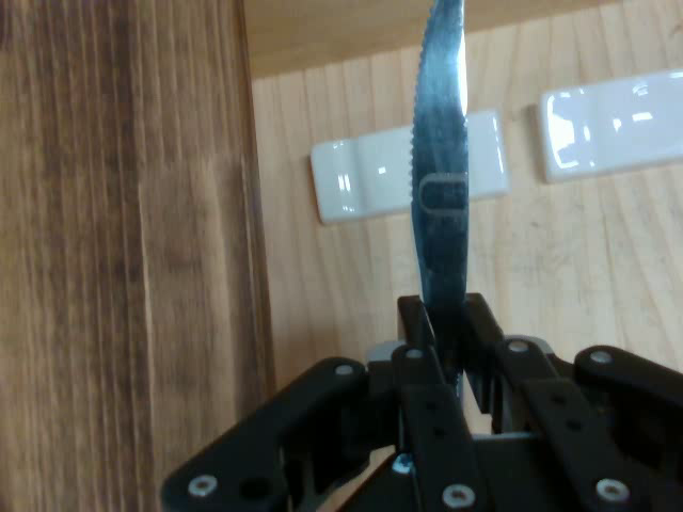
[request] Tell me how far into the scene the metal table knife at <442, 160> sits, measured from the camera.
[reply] 0.170 meters
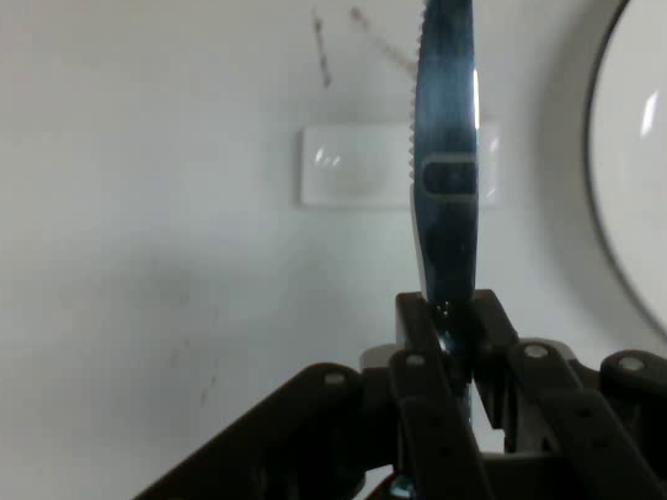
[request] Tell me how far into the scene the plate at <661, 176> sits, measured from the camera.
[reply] 0.264 meters
